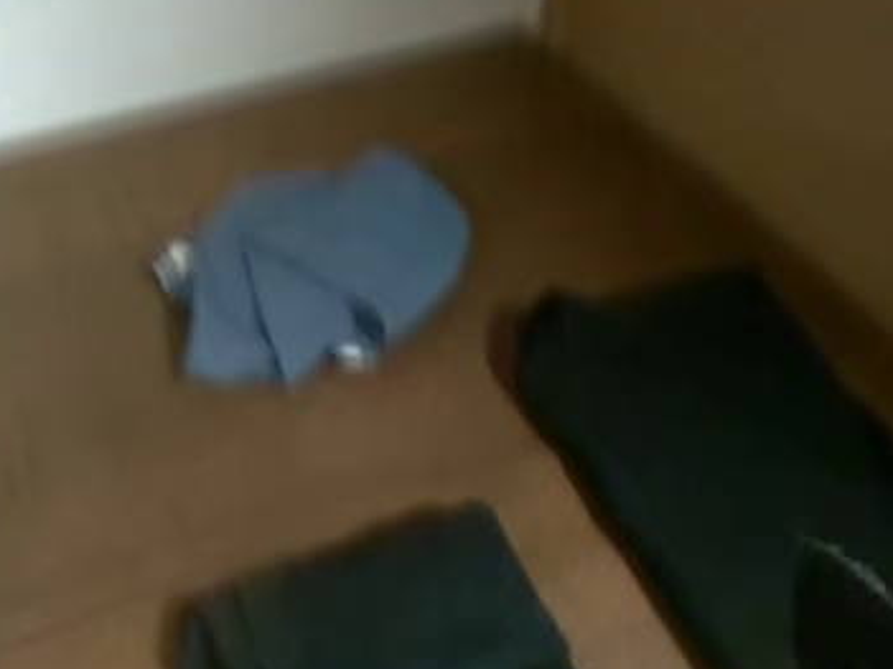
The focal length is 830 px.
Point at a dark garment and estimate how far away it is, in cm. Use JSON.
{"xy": [723, 446], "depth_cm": 47.2}
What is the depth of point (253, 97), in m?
0.719
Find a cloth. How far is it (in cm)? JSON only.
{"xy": [321, 268], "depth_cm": 51.2}
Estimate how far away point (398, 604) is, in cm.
38.5
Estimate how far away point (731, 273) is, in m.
0.566
